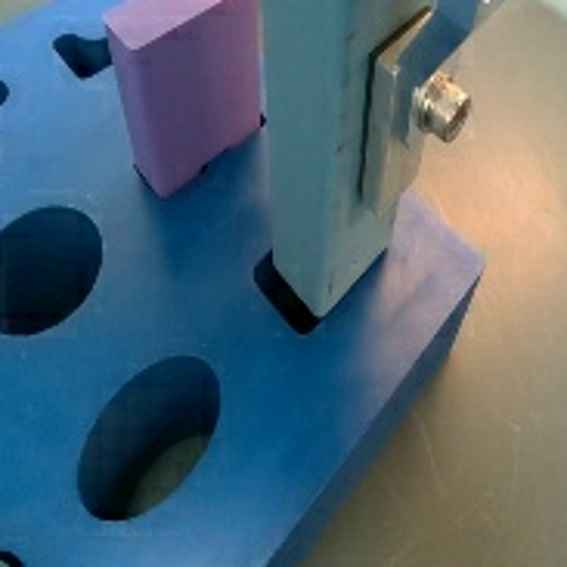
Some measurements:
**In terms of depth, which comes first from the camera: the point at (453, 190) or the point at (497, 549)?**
It looks like the point at (497, 549) is nearer.

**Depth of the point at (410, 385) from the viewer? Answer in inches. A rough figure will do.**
It's roughly 7 inches from the lens.

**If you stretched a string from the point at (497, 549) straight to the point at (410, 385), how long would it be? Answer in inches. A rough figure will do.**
~2 inches

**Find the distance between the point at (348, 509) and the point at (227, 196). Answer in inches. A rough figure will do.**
Roughly 4 inches in a straight line.

